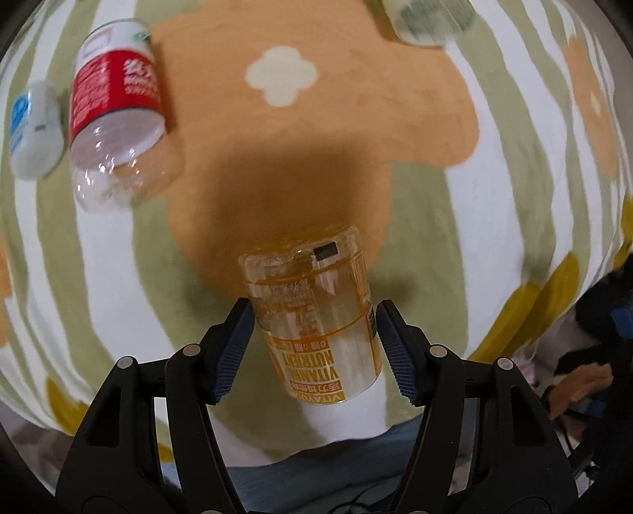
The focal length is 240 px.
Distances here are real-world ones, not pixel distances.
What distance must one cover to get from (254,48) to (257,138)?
68 millimetres

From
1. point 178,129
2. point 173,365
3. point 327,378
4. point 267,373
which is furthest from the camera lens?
point 267,373

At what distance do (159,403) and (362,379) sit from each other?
165mm

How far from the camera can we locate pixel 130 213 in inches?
4.68

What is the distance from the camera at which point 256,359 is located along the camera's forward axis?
13.8cm

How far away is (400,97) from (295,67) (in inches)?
2.63

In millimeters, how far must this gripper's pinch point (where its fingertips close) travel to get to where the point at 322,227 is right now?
45

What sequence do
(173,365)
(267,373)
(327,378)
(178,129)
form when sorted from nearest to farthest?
(173,365), (327,378), (178,129), (267,373)

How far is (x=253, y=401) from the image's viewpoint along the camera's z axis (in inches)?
5.65

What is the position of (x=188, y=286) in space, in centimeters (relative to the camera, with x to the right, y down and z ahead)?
(-7.5, 2.3, 12.9)

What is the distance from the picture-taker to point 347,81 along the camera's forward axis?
121 millimetres

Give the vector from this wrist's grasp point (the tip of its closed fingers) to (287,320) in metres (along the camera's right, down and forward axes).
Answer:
(-0.010, -0.008, -0.042)

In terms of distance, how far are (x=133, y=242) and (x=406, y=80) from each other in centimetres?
20.1

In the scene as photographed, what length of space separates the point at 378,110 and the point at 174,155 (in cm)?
12.3

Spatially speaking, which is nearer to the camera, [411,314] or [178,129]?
[178,129]

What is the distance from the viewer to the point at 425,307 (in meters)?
0.14

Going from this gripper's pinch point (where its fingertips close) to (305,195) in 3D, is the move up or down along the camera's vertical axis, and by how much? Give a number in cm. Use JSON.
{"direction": "up", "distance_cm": 6.2}

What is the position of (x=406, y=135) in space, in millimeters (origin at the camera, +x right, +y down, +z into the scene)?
(54, -67, 129)

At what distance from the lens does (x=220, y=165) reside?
4.82 inches

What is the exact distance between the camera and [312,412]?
5.92 inches

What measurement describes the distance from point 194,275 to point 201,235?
0.02 meters

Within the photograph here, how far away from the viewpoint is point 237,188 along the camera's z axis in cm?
12.5

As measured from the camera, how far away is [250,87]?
11.8 centimetres

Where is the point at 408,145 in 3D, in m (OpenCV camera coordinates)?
(0.055, -0.060, 0.130)

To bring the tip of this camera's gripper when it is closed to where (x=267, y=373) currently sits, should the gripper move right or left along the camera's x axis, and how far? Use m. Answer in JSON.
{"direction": "left", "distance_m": 0.031}

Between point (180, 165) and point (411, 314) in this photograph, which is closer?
point (180, 165)
